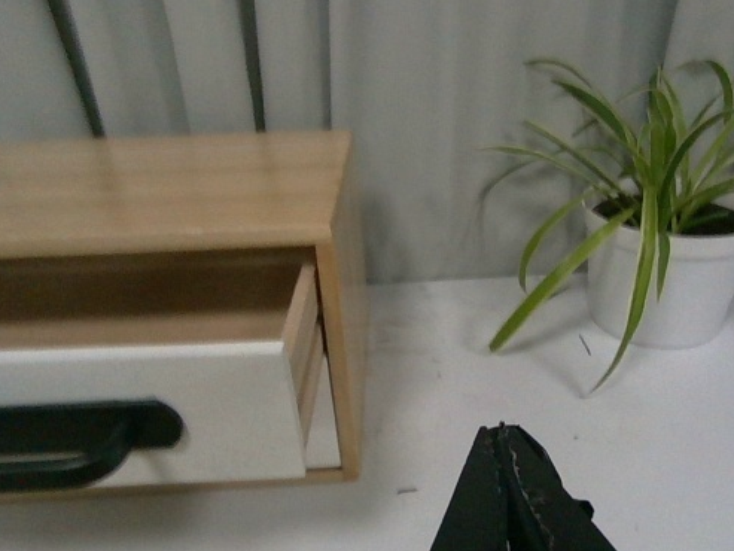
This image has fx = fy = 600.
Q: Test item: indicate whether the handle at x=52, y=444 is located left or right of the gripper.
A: left
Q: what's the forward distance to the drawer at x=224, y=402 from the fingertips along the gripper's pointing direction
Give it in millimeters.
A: roughly 136 millimeters
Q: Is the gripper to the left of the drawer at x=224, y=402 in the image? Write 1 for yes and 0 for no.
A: 0
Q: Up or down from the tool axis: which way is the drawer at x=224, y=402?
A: down
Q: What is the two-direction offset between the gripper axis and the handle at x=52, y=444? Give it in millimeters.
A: left 172 millimeters and down 113 millimeters
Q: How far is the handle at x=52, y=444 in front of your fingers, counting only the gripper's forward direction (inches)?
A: roughly 4.6 inches
